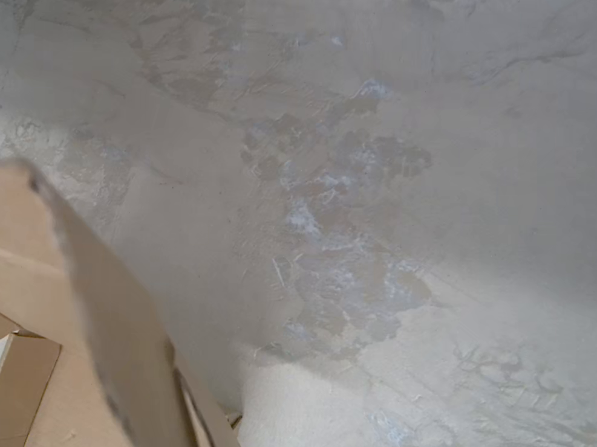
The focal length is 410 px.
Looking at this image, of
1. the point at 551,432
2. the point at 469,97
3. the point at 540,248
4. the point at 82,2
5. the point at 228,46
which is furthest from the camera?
the point at 82,2

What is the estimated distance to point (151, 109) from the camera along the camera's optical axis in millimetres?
325

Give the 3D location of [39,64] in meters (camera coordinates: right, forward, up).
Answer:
(-0.241, 0.346, 0.141)

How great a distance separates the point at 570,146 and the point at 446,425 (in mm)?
176

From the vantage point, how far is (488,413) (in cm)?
25.8

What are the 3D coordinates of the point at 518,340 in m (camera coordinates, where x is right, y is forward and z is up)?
(0.121, 0.269, -0.065)

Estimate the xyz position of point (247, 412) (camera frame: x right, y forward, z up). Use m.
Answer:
(-0.034, 0.259, -0.116)

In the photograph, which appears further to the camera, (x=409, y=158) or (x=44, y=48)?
(x=44, y=48)

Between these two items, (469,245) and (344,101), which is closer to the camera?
(469,245)

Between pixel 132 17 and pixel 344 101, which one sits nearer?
pixel 344 101

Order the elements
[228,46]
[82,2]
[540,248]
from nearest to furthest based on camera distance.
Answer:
1. [540,248]
2. [228,46]
3. [82,2]

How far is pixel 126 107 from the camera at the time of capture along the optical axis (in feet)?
1.074

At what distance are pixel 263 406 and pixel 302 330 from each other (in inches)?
2.06

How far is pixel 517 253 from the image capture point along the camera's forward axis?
0.928 ft

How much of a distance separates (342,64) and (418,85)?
5.5cm

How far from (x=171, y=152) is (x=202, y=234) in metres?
0.070

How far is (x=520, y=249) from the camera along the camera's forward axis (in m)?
0.284

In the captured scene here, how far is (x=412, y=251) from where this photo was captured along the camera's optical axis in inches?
11.23

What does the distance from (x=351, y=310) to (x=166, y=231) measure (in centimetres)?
14.1

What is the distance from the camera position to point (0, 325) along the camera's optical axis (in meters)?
0.207

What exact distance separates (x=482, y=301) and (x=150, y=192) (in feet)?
0.766

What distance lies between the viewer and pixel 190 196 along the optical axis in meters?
0.303

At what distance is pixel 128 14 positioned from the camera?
0.353m
